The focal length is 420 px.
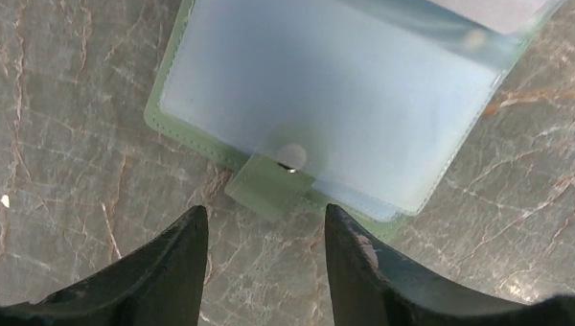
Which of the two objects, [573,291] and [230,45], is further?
[573,291]

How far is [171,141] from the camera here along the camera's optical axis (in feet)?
0.53

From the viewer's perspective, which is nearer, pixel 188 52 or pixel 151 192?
pixel 188 52

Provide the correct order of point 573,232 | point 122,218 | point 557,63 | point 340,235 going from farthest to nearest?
1. point 122,218
2. point 573,232
3. point 557,63
4. point 340,235

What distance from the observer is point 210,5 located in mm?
135

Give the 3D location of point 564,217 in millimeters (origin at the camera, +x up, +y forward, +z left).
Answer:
(-19, 152, -99)

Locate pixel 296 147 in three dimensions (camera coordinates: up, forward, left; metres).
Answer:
(0.006, 0.152, -0.003)

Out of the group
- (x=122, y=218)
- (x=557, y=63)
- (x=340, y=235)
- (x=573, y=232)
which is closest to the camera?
(x=340, y=235)

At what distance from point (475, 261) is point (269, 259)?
0.268ft

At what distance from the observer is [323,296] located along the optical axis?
0.18 m

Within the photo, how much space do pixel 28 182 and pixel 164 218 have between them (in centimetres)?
6.4

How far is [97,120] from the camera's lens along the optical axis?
0.16 m

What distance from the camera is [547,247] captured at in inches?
6.20

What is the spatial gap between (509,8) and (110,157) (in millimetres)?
151

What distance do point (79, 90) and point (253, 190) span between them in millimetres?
78

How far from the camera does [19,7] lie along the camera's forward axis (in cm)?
14.7

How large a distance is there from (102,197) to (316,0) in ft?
0.39

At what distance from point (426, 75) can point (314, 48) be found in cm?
3.7

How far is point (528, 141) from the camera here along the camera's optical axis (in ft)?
0.47

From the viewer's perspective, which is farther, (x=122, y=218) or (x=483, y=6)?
(x=122, y=218)

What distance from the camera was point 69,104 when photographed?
16.0 cm

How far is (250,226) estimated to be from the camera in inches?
6.72

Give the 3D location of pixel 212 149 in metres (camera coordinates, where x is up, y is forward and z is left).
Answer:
(0.005, 0.159, 0.029)
